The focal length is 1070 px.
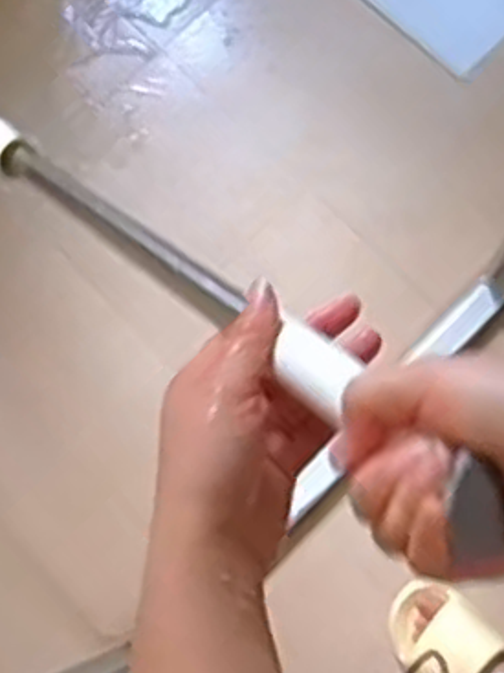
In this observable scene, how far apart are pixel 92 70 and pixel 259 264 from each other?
0.368 metres

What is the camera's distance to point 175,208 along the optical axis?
1.507 m

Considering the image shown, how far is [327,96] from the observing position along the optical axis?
59.15 inches

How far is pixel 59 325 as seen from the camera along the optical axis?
1383 mm

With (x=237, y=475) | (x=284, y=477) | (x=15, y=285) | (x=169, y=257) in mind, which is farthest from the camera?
(x=15, y=285)

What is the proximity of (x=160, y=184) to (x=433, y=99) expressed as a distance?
1.328ft

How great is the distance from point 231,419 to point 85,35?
1177 millimetres

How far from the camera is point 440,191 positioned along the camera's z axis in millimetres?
1483

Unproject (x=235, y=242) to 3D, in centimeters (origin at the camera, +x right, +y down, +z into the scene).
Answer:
(-2.3, -13.2, 150.7)

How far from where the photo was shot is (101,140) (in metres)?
1.570

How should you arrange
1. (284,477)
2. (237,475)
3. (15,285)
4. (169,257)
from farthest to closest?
(15,285)
(169,257)
(284,477)
(237,475)

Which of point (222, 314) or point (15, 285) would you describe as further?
point (15, 285)

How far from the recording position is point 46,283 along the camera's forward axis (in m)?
1.411

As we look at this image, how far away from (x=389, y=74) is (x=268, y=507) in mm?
1132

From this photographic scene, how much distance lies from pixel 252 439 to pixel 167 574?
0.065 meters

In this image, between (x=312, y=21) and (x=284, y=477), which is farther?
(x=312, y=21)

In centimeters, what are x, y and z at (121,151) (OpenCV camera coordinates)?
(-18.5, -26.2, 150.7)

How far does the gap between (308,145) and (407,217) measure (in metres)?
0.173

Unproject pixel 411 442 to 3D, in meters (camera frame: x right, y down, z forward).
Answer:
(0.056, 0.037, 0.388)

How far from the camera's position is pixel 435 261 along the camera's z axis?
4.834ft

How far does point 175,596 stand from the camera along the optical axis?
1.356ft

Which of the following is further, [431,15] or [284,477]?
[431,15]

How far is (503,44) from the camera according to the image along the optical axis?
4.697 ft
